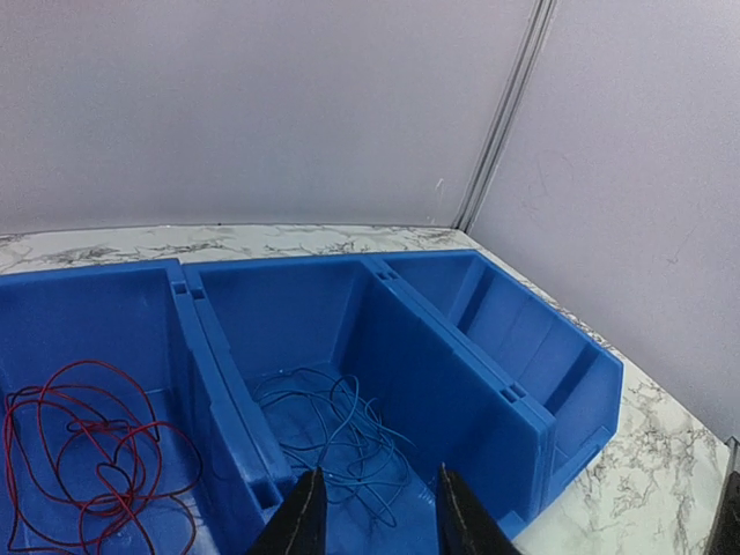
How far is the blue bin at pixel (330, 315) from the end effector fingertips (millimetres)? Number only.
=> 242
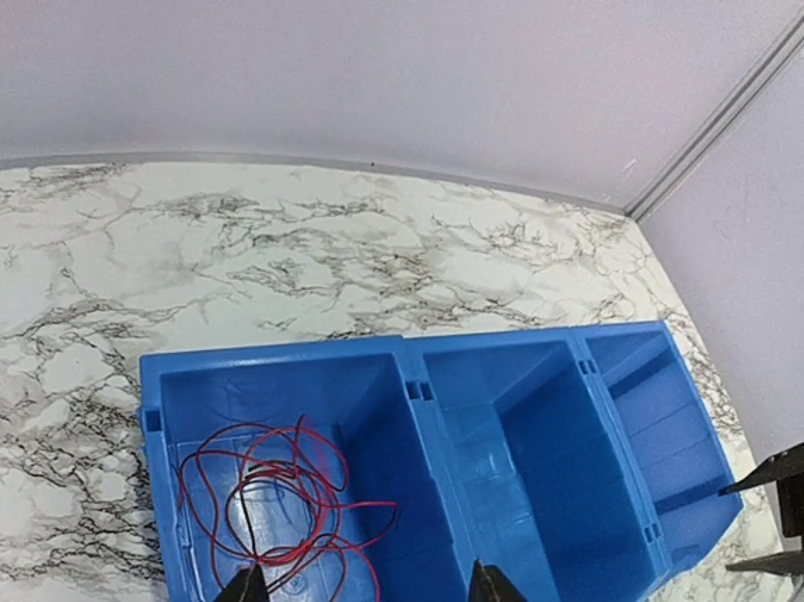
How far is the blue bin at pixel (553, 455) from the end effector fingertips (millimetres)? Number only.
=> 306
